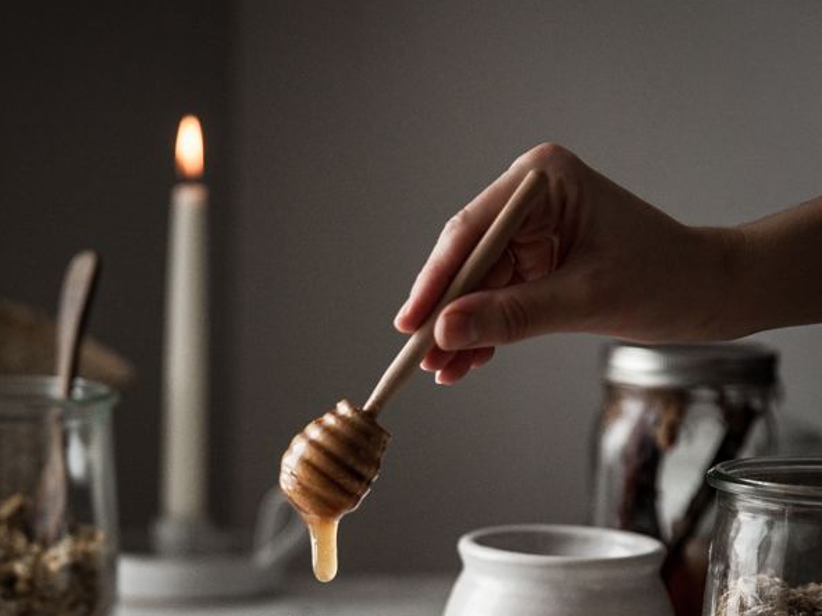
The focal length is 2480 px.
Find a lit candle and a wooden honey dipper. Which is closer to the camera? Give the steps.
Lit candle: pixel (185, 338), depth ≈ 135.5 cm
Wooden honey dipper: pixel (355, 428), depth ≈ 90.0 cm
Compare the depths: 90.0 < 135.5
Closer: wooden honey dipper
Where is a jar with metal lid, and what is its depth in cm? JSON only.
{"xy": [678, 451], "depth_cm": 113.9}
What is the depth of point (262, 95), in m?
1.728
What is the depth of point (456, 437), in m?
1.664
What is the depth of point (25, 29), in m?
1.696
